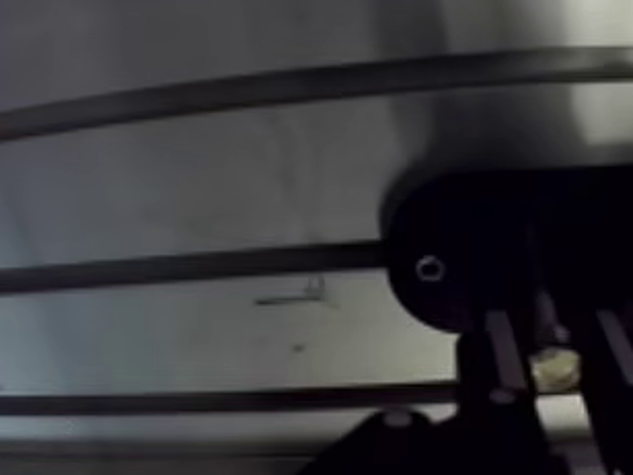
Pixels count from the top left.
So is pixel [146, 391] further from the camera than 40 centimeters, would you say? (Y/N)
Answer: N
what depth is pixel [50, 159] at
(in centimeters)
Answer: ~21.6 centimeters
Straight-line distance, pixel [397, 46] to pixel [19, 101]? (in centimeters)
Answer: ~10.5 centimeters
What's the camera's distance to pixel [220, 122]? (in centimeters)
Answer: ~20.5 centimeters
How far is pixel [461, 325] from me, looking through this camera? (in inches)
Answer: ~8.3 inches
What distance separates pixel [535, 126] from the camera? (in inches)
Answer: ~7.7 inches
